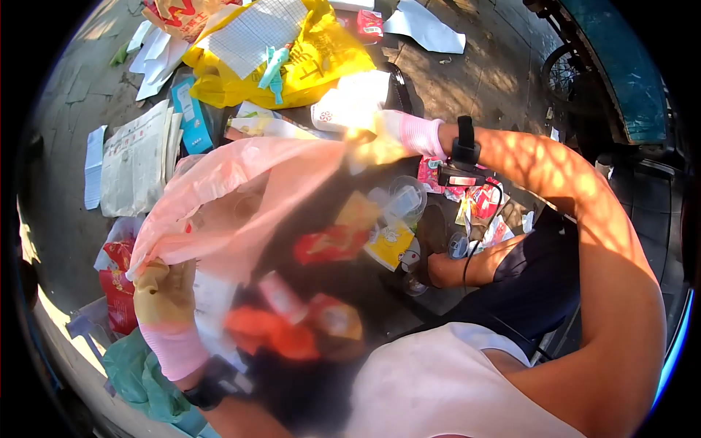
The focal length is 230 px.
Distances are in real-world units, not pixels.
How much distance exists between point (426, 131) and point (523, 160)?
0.13 m

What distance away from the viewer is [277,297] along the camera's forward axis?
51.4 centimetres

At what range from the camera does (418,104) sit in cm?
55.3

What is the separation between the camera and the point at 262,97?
1.283 feet

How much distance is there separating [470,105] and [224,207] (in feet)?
2.54

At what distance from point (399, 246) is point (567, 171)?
480mm

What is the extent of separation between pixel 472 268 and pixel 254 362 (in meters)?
0.54

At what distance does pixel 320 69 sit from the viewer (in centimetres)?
39.5

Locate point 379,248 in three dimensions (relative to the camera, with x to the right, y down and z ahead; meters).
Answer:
(0.058, 0.042, 0.599)

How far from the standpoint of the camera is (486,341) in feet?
0.94

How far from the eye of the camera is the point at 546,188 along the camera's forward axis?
20.7cm

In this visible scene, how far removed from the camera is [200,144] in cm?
38.3

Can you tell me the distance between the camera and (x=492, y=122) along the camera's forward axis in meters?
0.63

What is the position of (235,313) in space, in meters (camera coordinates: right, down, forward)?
(-0.309, 0.203, 0.479)

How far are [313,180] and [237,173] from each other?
4.27 inches

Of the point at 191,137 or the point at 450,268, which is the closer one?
the point at 191,137

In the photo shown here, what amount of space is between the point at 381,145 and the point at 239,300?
47.5cm

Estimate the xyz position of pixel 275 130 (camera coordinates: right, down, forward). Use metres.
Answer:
(-0.182, -0.226, 0.435)

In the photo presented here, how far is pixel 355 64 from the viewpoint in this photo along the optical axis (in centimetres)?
42.5
